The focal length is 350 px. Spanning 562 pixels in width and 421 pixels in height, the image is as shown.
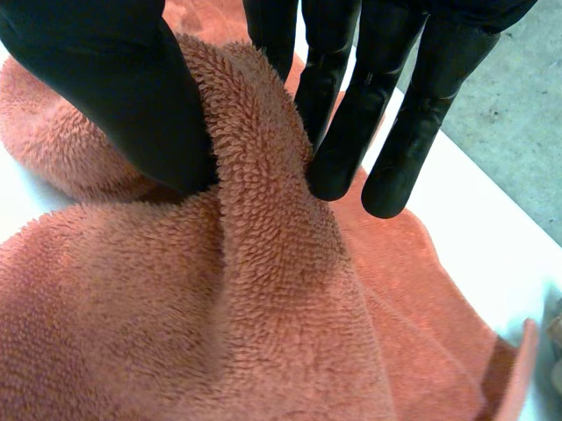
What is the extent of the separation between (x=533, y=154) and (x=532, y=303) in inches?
11.97

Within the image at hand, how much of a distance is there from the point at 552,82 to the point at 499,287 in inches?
14.58

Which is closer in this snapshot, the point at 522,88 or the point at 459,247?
the point at 459,247

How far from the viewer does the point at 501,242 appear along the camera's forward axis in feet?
1.38

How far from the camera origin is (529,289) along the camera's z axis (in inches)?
14.66

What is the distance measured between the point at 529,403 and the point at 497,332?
0.169 ft

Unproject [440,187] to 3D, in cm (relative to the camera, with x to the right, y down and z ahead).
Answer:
(20.3, -2.6, 43.1)

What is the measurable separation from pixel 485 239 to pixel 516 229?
0.13 meters

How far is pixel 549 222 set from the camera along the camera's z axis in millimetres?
556

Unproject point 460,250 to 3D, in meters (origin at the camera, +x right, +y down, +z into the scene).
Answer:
(0.184, 0.043, 0.347)

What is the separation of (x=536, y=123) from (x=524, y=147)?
0.04 meters

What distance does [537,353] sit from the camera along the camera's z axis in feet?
0.97

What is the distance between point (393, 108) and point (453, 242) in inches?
10.62

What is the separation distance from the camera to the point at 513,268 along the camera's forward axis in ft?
1.27

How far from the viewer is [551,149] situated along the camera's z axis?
532 mm

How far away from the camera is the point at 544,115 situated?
1.731 feet

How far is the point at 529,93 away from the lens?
0.53m

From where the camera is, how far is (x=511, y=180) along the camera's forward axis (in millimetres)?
576

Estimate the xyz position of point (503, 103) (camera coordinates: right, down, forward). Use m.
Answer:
(0.367, -0.171, 0.558)
